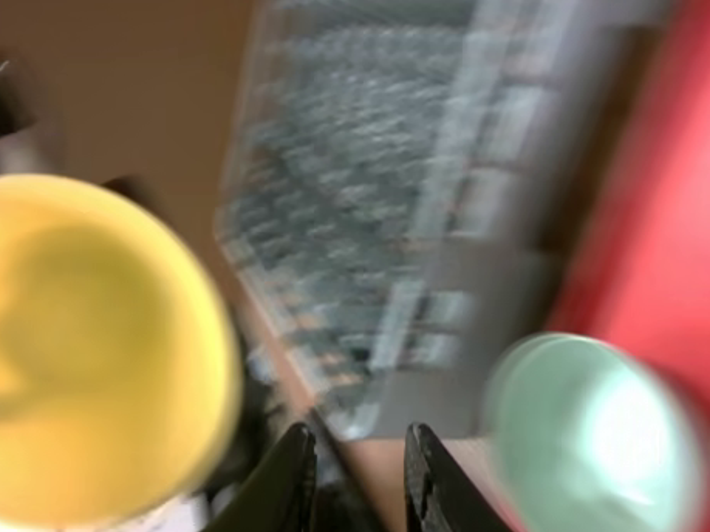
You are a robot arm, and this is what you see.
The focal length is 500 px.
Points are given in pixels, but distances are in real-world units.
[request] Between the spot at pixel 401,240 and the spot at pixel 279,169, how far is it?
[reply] 28.7 cm
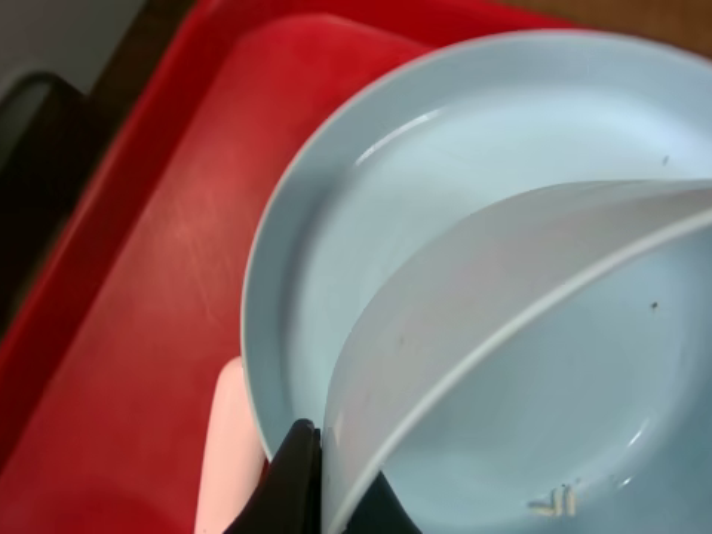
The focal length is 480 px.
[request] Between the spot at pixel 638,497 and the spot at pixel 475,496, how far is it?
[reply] 4.5 cm
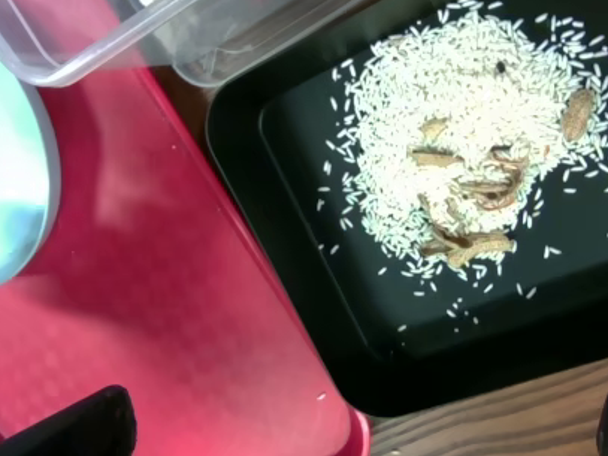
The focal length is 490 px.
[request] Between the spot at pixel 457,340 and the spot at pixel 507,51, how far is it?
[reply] 15.4 cm
